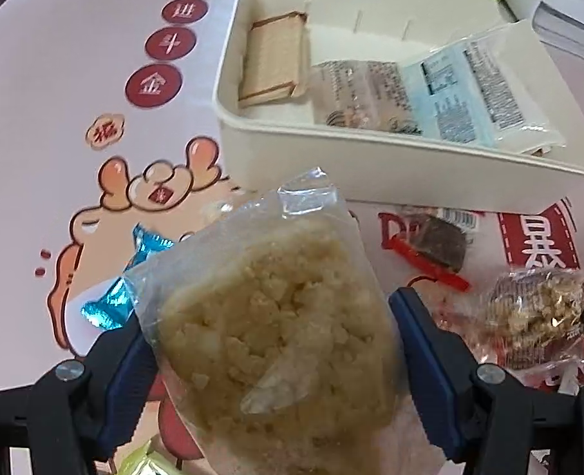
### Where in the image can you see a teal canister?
Not found.

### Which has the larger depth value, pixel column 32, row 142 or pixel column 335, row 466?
pixel column 32, row 142

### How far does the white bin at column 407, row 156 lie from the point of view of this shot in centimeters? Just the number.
24.7

